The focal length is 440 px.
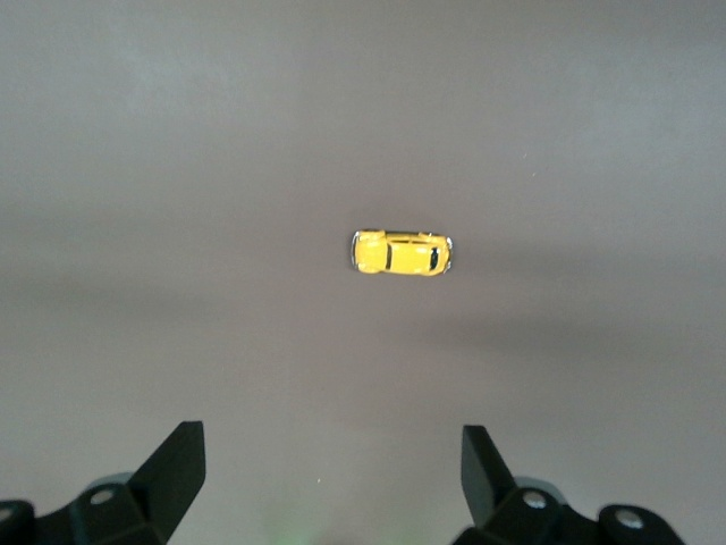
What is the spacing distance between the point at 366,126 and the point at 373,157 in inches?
1.30

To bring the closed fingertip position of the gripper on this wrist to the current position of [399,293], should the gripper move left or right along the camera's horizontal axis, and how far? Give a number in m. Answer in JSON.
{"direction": "right", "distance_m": 0.051}

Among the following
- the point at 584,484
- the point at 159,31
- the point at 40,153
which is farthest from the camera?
the point at 584,484

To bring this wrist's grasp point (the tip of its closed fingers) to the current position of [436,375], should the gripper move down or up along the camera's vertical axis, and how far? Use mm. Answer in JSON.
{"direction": "down", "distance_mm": 67}

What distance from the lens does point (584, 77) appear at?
458 millimetres

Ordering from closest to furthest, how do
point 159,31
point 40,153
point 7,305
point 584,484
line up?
point 159,31
point 40,153
point 7,305
point 584,484

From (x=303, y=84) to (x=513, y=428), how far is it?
48.9cm

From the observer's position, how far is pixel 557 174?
1.591ft

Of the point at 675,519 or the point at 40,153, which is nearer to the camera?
the point at 40,153

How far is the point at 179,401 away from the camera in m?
0.56

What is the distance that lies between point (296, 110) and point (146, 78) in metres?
0.16

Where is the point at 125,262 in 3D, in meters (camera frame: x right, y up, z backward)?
(-0.284, 0.013, -0.515)

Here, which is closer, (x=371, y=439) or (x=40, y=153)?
(x=40, y=153)

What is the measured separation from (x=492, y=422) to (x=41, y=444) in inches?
23.69

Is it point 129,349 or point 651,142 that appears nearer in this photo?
point 651,142

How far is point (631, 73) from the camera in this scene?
456 mm

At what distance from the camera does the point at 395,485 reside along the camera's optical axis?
1.952 feet

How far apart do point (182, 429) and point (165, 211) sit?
0.41 meters

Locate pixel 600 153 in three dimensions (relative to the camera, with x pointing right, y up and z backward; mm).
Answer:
(258, 132, -478)

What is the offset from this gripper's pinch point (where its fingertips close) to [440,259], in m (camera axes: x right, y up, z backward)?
(0.094, 0.076, -0.323)

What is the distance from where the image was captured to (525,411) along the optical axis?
0.56 meters

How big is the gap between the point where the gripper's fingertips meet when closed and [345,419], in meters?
0.43

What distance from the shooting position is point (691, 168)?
1.577 feet

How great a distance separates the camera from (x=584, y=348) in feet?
1.77

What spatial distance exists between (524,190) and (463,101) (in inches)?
4.68

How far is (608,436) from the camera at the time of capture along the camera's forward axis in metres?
0.57

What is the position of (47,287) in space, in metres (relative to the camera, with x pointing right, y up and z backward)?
(-0.384, -0.016, -0.524)
